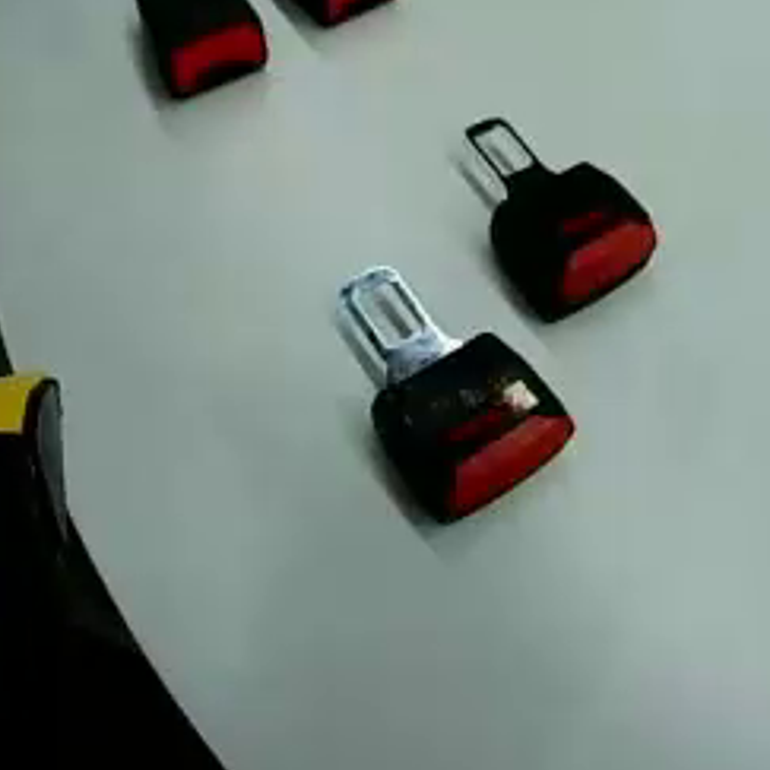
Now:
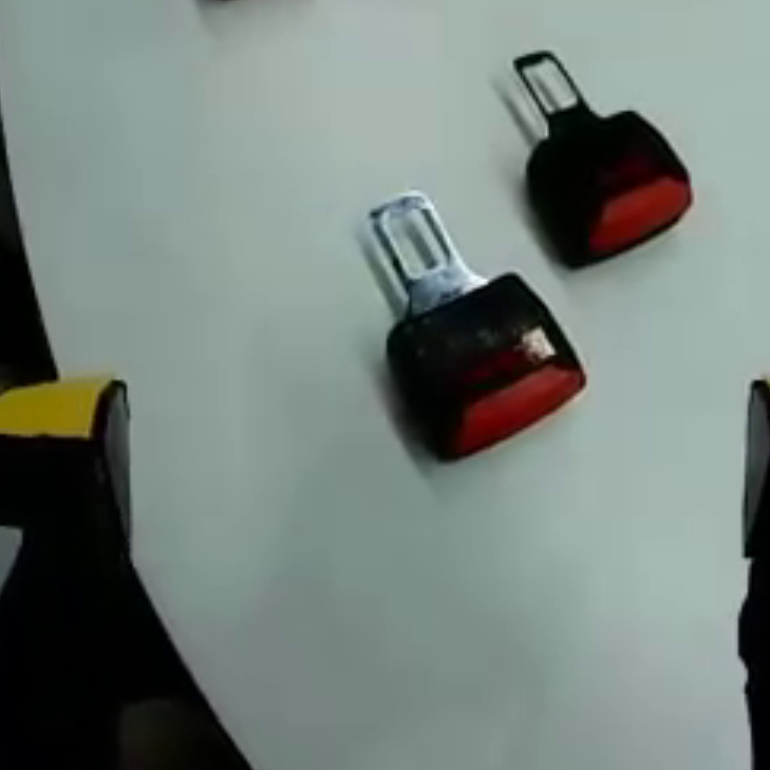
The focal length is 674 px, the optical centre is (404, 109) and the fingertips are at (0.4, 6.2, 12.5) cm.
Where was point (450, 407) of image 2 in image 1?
[441, 467]
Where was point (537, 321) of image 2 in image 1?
[517, 375]
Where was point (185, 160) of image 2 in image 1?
[156, 256]
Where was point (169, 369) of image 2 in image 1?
[152, 451]
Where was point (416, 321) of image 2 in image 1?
[398, 389]
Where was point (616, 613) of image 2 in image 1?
[635, 645]
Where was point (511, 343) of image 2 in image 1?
[494, 399]
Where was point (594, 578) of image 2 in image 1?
[607, 614]
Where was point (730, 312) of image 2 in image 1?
[712, 341]
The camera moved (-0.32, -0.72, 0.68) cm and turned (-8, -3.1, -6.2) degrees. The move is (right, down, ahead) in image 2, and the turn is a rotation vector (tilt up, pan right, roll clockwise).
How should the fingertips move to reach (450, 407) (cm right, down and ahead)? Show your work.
Same point in image 1: (441, 467)
Lens distortion: too large to triangulate
Depth ~ 18.4 cm
Right of the camera ~ 1.3 cm
Down from the camera ~ 8.8 cm
Offset = (right, down, depth) - fingertips = (1.3, 8.8, 18.4) - (0.4, 6.2, 12.5) = (0.9, 2.6, 5.9) cm
Between the fingers? no
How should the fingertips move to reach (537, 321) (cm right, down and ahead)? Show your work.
Same point in image 1: (517, 375)
Lens distortion: too large to triangulate
Depth ~ 20.1 cm
Right of the camera ~ 4.1 cm
Down from the camera ~ 6.7 cm
Offset = (right, down, depth) - fingertips = (4.1, 6.7, 20.1) - (0.4, 6.2, 12.5) = (3.7, 0.5, 7.6) cm
Between the fingers? no
